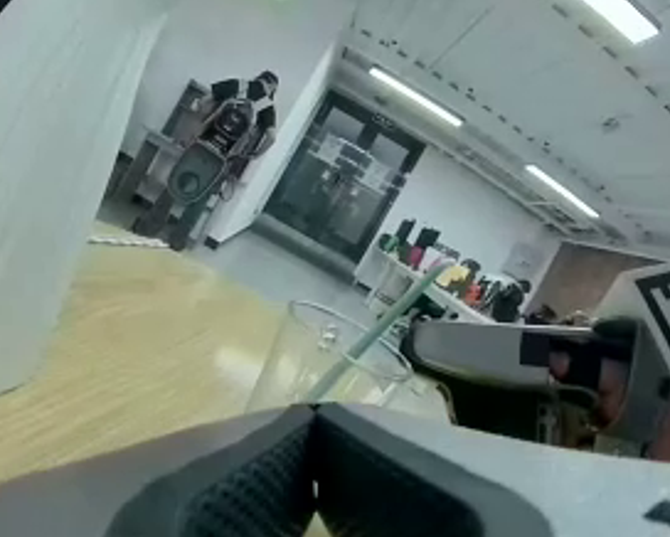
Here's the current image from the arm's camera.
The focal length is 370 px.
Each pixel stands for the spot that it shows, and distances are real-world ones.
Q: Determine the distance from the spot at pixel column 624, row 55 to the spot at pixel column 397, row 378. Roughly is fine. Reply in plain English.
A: The distance is about 10ft.
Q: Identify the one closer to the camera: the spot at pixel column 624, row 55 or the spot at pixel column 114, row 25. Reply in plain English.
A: The spot at pixel column 114, row 25.
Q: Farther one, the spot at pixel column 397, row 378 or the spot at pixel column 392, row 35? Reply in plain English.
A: I think the spot at pixel column 392, row 35.
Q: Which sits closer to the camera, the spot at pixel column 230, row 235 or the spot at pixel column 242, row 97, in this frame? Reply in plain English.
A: the spot at pixel column 242, row 97
